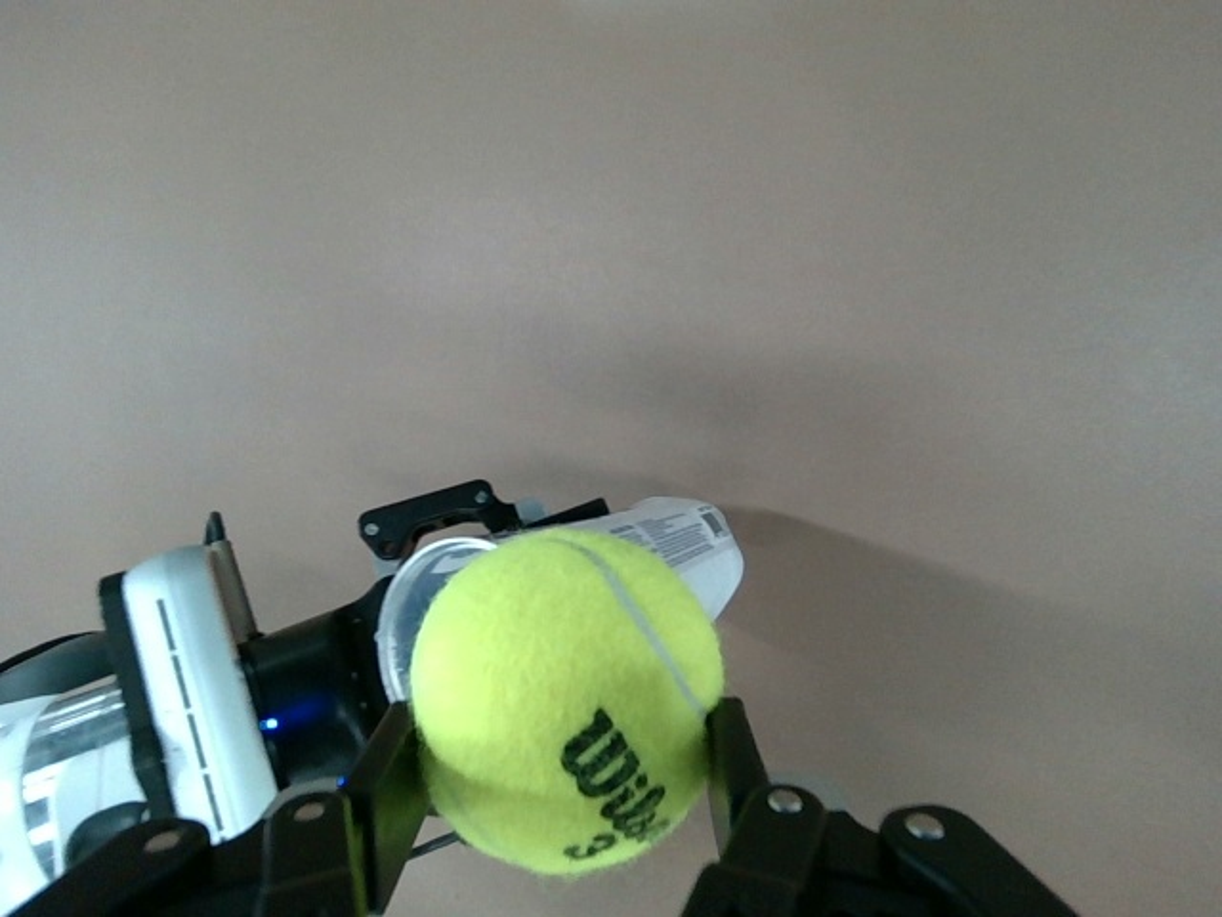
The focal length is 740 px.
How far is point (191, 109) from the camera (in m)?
0.620
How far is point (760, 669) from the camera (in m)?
0.434
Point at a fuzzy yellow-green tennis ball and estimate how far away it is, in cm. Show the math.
Position in the image: (566, 660)
Edge pixels: (532, 869), (592, 534)
Size in the image = √((592 - 532)² + (869 - 534)²) = 340 px
Real size ≈ 6.0 cm
Depth = focal length · real size / size in the image = 740 · 6.0 / 340 = 13.1 cm
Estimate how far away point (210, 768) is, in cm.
20.7
